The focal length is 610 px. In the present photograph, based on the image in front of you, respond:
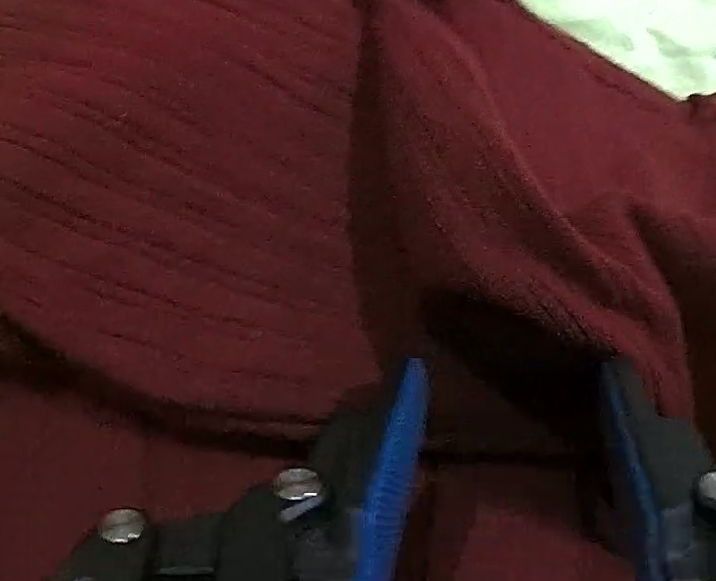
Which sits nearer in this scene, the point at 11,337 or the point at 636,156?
the point at 11,337

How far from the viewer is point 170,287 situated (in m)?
0.13

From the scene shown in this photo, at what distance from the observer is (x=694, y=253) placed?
125 millimetres

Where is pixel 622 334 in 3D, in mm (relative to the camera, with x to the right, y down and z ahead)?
(54, 10, 116)

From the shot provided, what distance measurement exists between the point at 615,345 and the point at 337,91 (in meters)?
0.11

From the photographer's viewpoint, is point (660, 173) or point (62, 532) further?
point (660, 173)

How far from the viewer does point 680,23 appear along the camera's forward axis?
0.33 m

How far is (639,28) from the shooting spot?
1.025ft

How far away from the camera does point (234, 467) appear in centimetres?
12.2

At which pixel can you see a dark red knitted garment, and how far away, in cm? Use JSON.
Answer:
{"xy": [179, 183], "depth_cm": 14.0}

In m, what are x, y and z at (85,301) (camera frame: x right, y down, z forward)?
(-0.058, 0.004, 0.120)

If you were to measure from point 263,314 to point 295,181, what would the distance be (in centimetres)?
3.9

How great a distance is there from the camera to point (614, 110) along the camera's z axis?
0.24 m

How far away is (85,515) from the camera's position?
0.10m

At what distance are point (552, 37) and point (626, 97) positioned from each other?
51 mm

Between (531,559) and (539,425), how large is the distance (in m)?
0.04

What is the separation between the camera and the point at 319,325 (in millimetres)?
145
